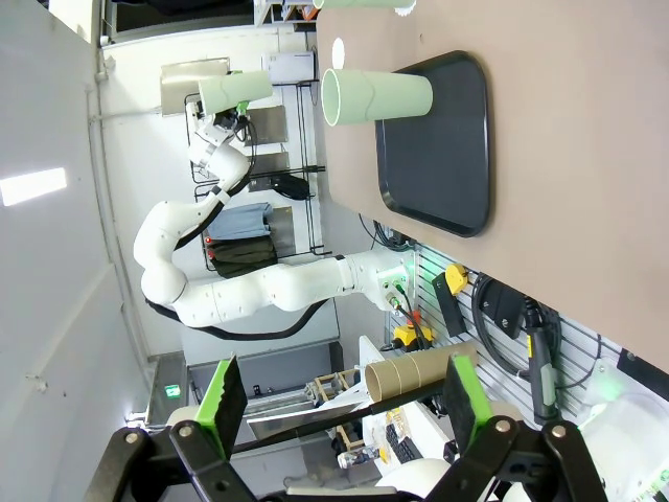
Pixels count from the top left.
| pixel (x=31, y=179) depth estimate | 2.13 metres |
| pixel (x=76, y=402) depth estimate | 2.35 metres |
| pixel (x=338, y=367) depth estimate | 5.05 metres |
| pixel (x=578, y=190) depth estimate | 0.33 metres |
